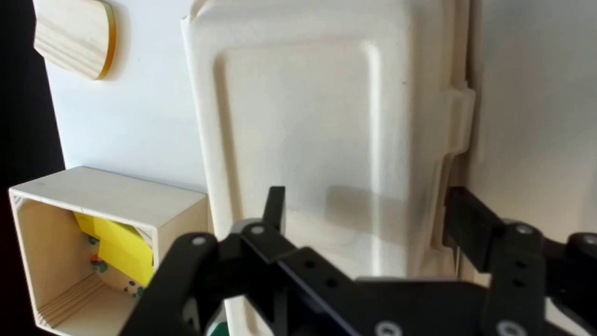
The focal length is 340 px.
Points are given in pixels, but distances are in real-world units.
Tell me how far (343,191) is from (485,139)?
106 millimetres

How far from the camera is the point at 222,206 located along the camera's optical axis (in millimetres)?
189

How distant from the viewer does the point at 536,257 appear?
9.6 centimetres

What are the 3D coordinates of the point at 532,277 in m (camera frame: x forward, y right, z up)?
(0.087, 0.059, -0.028)

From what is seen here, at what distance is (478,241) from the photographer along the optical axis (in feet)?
0.435

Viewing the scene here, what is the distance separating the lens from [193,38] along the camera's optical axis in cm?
16.7

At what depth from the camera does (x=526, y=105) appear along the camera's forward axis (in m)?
0.200

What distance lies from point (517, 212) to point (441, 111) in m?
0.114

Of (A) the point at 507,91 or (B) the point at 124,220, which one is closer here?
(A) the point at 507,91

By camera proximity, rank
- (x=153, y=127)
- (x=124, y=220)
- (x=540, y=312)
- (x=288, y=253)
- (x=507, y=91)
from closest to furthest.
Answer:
1. (x=540, y=312)
2. (x=288, y=253)
3. (x=507, y=91)
4. (x=124, y=220)
5. (x=153, y=127)

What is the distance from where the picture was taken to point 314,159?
0.170 metres

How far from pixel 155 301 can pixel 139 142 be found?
0.233 metres

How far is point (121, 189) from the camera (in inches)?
11.04

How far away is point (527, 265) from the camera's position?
0.300 feet

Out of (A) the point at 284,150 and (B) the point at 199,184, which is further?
(B) the point at 199,184

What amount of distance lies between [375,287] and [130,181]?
0.263m

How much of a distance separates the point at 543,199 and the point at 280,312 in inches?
7.64

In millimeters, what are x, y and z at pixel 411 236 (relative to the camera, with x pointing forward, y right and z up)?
(168, 54, -33)

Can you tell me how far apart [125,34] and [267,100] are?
16.7cm

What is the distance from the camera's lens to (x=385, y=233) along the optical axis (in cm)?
17.0

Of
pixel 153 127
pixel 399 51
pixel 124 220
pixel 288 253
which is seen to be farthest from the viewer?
pixel 153 127

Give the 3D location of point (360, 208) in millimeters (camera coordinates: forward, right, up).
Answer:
(171, 30, -20)

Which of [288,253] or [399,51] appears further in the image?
[399,51]
